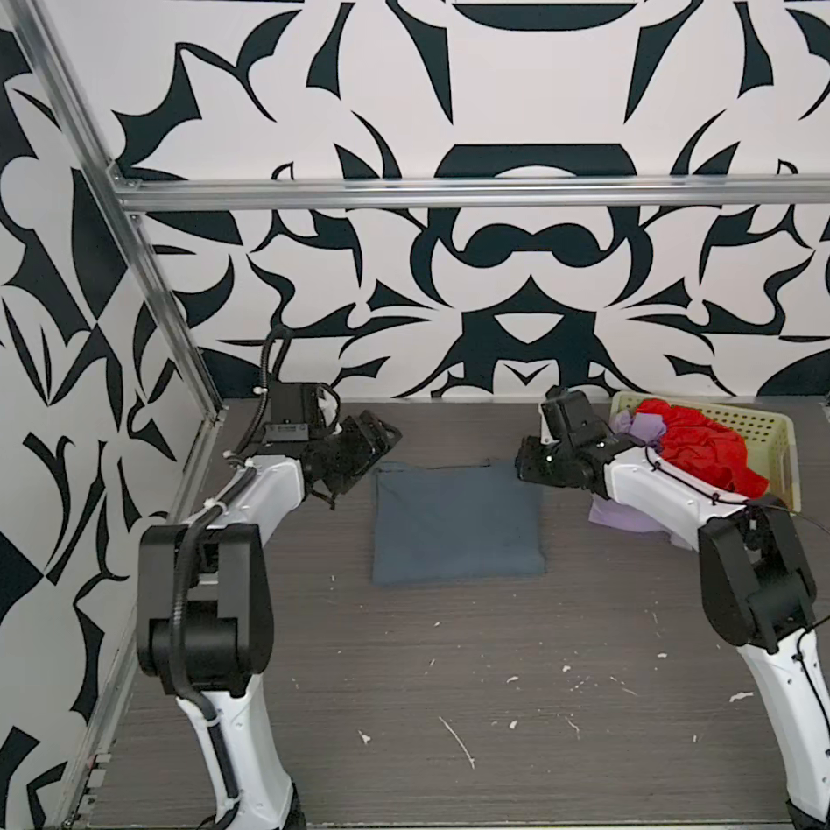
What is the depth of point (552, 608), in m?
0.97
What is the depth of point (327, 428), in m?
0.88
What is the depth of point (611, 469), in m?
0.78
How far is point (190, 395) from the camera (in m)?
1.22
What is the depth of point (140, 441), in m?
1.06
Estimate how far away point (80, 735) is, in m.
0.90
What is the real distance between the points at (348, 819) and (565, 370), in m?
0.81
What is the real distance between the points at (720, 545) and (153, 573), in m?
0.49
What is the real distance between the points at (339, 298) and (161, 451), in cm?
39.9
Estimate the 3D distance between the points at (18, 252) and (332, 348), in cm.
48.3
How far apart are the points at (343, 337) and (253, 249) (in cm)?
21.2
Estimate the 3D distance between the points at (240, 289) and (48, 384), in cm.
34.5
